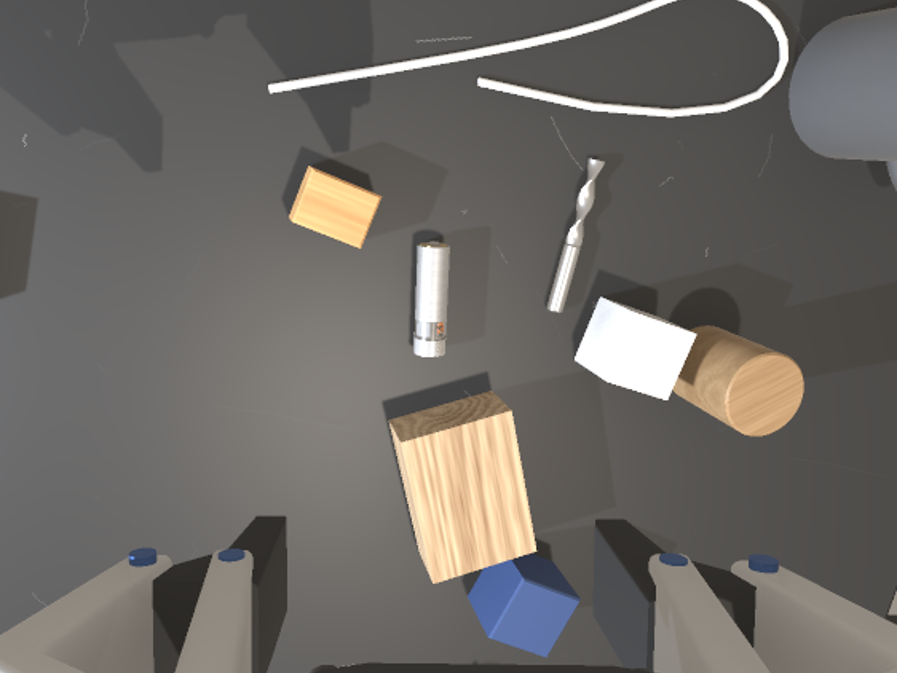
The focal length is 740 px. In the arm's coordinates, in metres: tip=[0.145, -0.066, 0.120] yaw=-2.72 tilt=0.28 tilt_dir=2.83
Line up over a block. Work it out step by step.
Block: at (334, 208)
Going straight down, the gripper lands at: (328, 331)
Offset right in the image ≈ 0.002 m
Offset up in the image ≈ 0.057 m
Image right, in the arm's axes = (cos(yaw), sin(yaw)) = (cos(-2.72), sin(-2.72)) = (-0.912, -0.409)
Image up, in the arm's axes = (-sin(yaw), cos(yaw)) = (0.409, -0.912)
Move = offset right · image right + offset up · image up = 0.002 · (-0.912, -0.409) + 0.057 · (0.409, -0.912) = (0.021, -0.053) m
Goal = tip + move = (0.145, -0.066) + (0.021, -0.053) = (0.166, -0.119) m
Length of the move = √(0.021² + (-0.053)²) = 0.057 m
Lined up before moving (within 0.02 m)? 0.057 ≥ 0.02, so no
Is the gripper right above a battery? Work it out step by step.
Battery: at (431, 299)
Going straight down, the gripper lands at: (328, 331)
Offset right in the image ≈ 0.045 m
Offset up in the image ≈ 0.016 m
Image right, in the arm's axes = (cos(yaw), sin(yaw)) = (cos(-2.72), sin(-2.72)) = (-0.912, -0.409)
Image up, in the arm's axes = (-sin(yaw), cos(yaw)) = (0.409, -0.912)
Move = offset right · image right + offset up · image up = 0.045 · (-0.912, -0.409) + 0.016 · (0.409, -0.912) = (-0.034, -0.033) m
Goal = tip + move = (0.145, -0.066) + (-0.034, -0.033) = (0.111, -0.099) m
Length of the move = √((-0.034)² + (-0.033)²) = 0.047 m
Lined up (within 0.02 m)? 0.047 ≥ 0.02, so no
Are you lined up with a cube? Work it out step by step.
Cube: at (634, 348)
Going straight down, the gripper lands at: (328, 331)
Offset right in the image ≈ 0.133 m
Offset up in the image ≈ -0.006 m
Image right, in the arm's axes = (cos(yaw), sin(yaw)) = (cos(-2.72), sin(-2.72)) = (-0.912, -0.409)
Image up, in the arm's axes = (-sin(yaw), cos(yaw)) = (0.409, -0.912)
Move = offset right · image right + offset up · image up = 0.133 · (-0.912, -0.409) + (-0.006) · (0.409, -0.912) = (-0.124, -0.049) m
Goal = tip + move = (0.145, -0.066) + (-0.124, -0.049) = (0.021, -0.115) m
Length of the move = √((-0.124)² + (-0.049)²) = 0.133 m
Lined up (within 0.02 m)? 0.133 ≥ 0.02, so no
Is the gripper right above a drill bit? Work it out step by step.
Drill bit: at (573, 241)
Going straight down, the gripper lands at: (328, 331)
Offset right in the image ≈ 0.113 m
Offset up in the image ≈ 0.038 m
Image right, in the arm's axes = (cos(yaw), sin(yaw)) = (cos(-2.72), sin(-2.72)) = (-0.912, -0.409)
Image up, in the arm's axes = (-sin(yaw), cos(yaw)) = (0.409, -0.912)
Move = offset right · image right + offset up · image up = 0.113 · (-0.912, -0.409) + 0.038 · (0.409, -0.912) = (-0.088, -0.081) m
Goal = tip + move = (0.145, -0.066) + (-0.088, -0.081) = (0.057, -0.147) m
Length of the move = √((-0.088)² + (-0.081)²) = 0.120 m
Lined up (within 0.02 m)? 0.120 ≥ 0.02, so no
